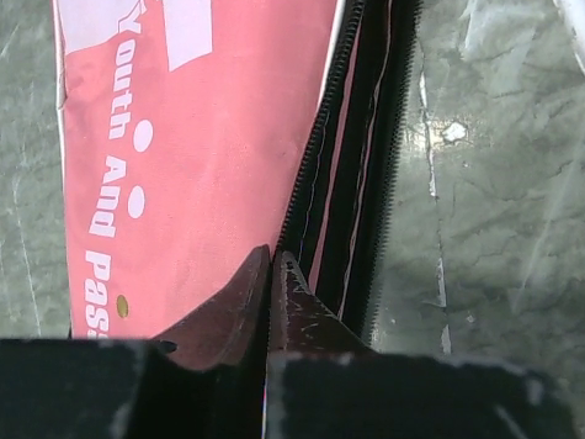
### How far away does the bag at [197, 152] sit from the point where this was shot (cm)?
It's roughly 15.1 cm from the lens.

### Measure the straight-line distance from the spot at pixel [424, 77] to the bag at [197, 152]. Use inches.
Roughly 3.1 in.

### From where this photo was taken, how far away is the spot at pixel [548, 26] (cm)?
It's 14.2 cm away.

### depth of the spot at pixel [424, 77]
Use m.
Depth: 0.160 m.

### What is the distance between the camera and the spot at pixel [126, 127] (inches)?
The depth is 6.9 in.

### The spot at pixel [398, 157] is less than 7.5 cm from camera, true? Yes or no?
no

